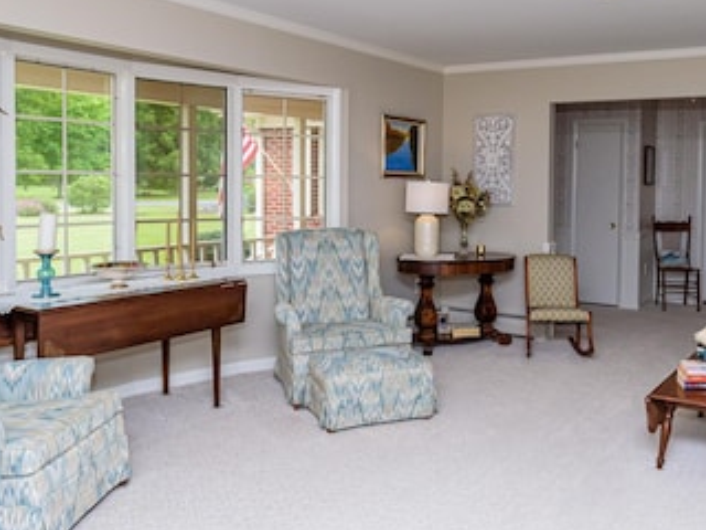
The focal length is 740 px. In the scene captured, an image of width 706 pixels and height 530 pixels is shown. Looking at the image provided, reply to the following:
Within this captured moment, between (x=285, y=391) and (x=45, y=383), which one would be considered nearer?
(x=45, y=383)

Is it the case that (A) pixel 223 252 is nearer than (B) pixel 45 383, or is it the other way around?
(B) pixel 45 383

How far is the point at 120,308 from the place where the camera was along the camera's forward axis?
3935 millimetres

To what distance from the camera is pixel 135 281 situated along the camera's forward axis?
4.47 metres

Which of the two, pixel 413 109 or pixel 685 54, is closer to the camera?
pixel 685 54

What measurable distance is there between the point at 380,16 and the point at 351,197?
4.92 feet

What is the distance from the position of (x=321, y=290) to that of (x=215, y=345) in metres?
0.72

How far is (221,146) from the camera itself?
202 inches

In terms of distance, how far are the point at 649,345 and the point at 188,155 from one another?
374cm

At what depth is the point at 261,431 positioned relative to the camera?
13.4ft

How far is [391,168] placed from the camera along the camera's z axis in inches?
235

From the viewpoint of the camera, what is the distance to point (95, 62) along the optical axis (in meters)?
4.42

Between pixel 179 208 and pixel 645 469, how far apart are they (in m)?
3.20

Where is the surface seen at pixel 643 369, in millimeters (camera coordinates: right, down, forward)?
(2031, 742, 5025)

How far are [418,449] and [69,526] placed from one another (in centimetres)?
150

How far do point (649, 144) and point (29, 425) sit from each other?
646 cm

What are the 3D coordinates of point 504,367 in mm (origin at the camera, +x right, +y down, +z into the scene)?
(1067, 717, 5187)

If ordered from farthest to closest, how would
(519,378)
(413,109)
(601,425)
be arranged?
(413,109), (519,378), (601,425)

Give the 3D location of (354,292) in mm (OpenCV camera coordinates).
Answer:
(26, 170, 4897)

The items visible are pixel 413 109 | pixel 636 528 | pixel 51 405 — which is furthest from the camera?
pixel 413 109

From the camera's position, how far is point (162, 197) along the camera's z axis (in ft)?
16.0

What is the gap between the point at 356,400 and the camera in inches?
158

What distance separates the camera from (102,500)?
129 inches
